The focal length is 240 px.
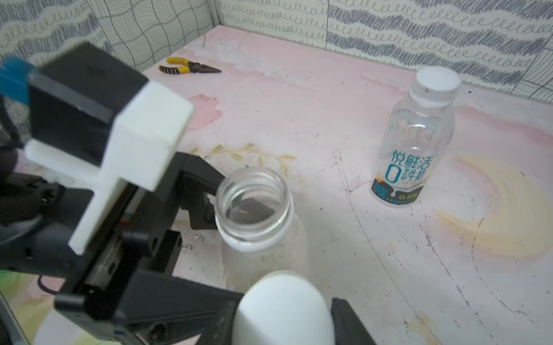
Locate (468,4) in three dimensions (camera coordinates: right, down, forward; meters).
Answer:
(0.350, -0.285, 0.432)

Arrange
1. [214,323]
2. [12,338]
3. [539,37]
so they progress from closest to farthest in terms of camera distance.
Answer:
1. [214,323]
2. [12,338]
3. [539,37]

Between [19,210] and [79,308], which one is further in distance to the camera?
[19,210]

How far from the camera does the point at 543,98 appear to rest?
1.482 ft

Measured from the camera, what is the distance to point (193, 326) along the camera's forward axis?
14.7 cm

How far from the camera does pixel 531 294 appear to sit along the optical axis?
251 millimetres

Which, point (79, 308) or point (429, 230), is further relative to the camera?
point (429, 230)

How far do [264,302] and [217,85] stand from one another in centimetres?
54.1

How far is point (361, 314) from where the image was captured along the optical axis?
256 millimetres

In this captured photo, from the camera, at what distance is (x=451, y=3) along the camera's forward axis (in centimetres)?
44.5

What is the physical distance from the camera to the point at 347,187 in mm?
357

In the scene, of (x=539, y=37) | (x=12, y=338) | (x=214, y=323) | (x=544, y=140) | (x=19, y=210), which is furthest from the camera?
(x=539, y=37)

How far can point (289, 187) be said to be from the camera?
368 mm

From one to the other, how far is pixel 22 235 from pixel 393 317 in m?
0.311

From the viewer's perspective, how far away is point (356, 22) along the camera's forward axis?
566 mm

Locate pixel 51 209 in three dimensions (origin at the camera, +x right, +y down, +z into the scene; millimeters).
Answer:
(-130, 20, 142)

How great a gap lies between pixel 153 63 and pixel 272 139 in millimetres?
498

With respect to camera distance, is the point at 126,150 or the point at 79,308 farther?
the point at 79,308

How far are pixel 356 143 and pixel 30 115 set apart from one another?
1.299 ft

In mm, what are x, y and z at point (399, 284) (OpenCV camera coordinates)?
(141, 120, 270)

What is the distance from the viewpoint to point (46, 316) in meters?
0.287

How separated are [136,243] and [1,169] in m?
0.076

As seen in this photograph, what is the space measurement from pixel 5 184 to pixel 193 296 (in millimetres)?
117
